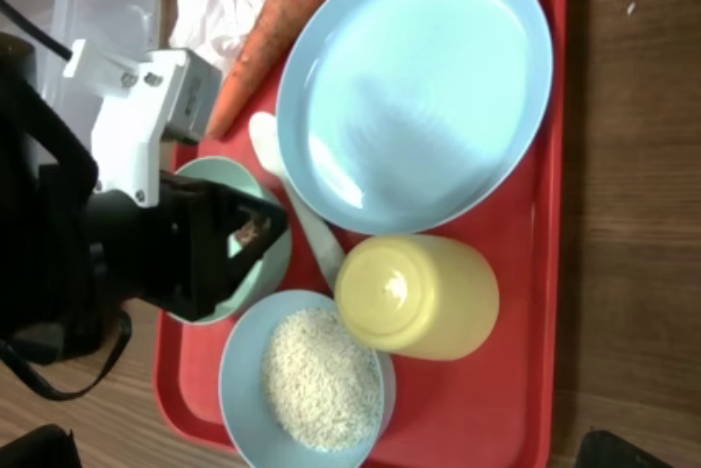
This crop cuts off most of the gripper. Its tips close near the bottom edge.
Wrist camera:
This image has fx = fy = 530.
Lateral offset, tool tip to the red tray at (457, 458)?
7.8 centimeters to the right.
Lateral offset, tool tip to the small yellow cup at (417, 293)?
4.3 centimeters to the right.
Lateral offset, tool tip to the pale blue plate at (417, 79)?
6.0 centimeters to the right.
With 10 centimeters more along my pointing direction, would I still be short of the small yellow cup at (417, 293)?
Yes.
how far till the fingertips are even with the pale blue plate at (417, 79)
29.6 centimeters forward.
